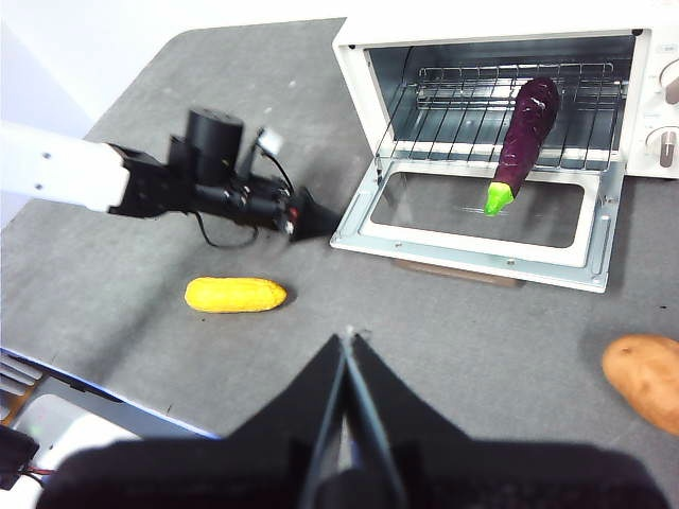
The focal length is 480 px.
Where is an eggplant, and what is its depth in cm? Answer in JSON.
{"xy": [536, 106], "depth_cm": 48.1}
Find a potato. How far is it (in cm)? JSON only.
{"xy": [640, 363], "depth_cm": 37.9}
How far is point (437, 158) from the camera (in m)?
0.596
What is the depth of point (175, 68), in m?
1.013
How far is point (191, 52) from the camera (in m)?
1.032
